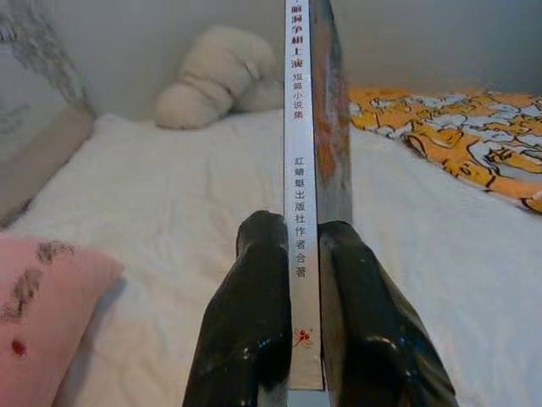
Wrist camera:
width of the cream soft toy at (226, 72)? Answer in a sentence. To fit around the cream soft toy at (226, 72), the fingers should spread 239 mm.
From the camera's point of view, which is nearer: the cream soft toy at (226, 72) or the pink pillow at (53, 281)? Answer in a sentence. In the depth comparison of the cream soft toy at (226, 72) and the pink pillow at (53, 281), the closer one is the pink pillow.
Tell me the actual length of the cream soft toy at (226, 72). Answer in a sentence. Measured end to end, the cream soft toy at (226, 72) is approximately 335 mm.
